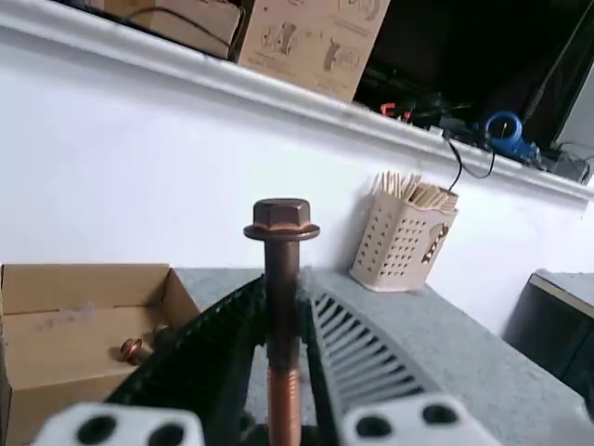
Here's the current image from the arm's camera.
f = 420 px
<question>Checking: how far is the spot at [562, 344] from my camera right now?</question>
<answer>~1.177 m</answer>
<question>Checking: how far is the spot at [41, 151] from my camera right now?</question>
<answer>~0.448 m</answer>
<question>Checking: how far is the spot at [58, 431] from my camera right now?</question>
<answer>~0.069 m</answer>
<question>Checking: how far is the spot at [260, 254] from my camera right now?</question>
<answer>~0.654 m</answer>
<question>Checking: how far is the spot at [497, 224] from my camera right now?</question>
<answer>~0.951 m</answer>
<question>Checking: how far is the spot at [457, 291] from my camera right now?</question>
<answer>~0.964 m</answer>
